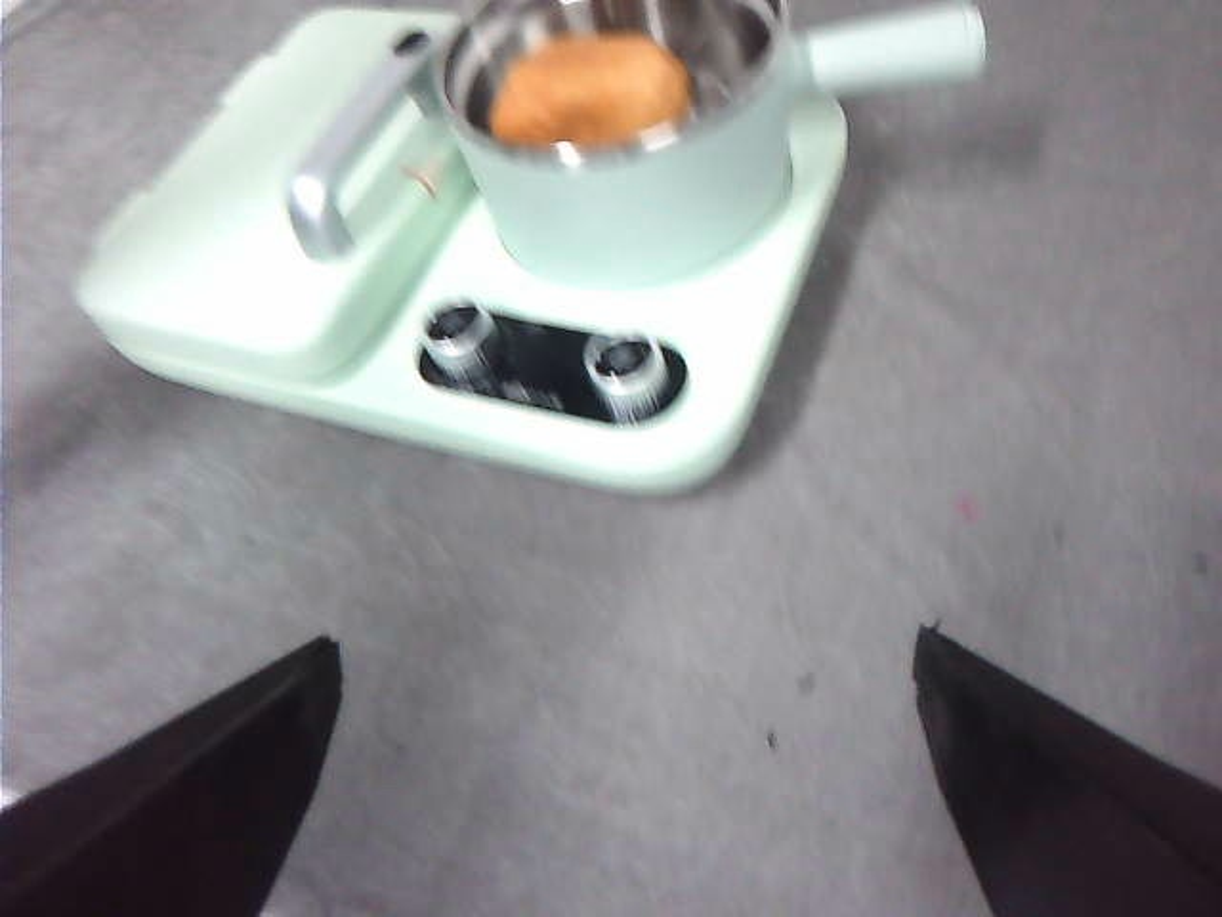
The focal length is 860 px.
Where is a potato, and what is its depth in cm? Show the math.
Position in the image: (589, 90)
Edge pixels: (491, 111), (687, 75)
Size in the image = sqrt((687 - 491)**2 + (111 - 75)**2) = 199 px
Actual size ~ 8.8 cm
Depth = focal length * actual size / size in the image = 860 * 8.8 / 199 = 38.0 cm
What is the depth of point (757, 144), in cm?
37.0
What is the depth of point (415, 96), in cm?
43.3
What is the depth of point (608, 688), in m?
0.366
